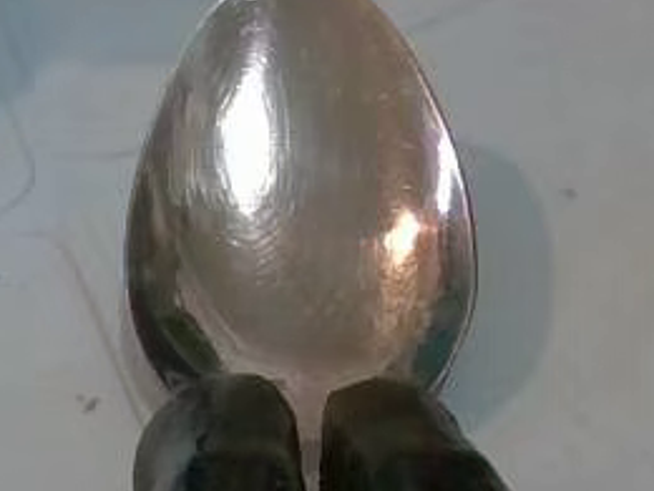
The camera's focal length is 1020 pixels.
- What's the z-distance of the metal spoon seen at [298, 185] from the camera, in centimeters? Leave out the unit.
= 12.1
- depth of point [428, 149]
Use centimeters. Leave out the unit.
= 12.8
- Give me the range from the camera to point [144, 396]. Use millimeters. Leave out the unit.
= 122
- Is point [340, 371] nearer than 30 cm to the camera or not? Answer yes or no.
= Yes
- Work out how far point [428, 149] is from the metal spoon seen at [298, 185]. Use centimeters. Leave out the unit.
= 1.8
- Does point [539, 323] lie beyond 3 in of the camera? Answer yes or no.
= Yes
